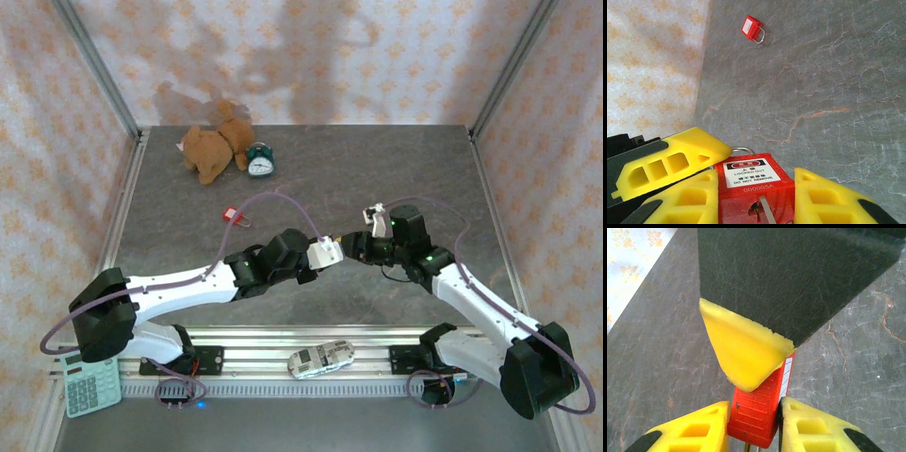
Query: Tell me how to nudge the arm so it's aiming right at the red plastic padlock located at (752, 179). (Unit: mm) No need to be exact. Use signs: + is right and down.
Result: [-3, -6]
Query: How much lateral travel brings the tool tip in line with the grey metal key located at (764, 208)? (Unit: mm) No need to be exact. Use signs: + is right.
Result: 2
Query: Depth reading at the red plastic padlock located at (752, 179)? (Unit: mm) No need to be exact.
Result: 86
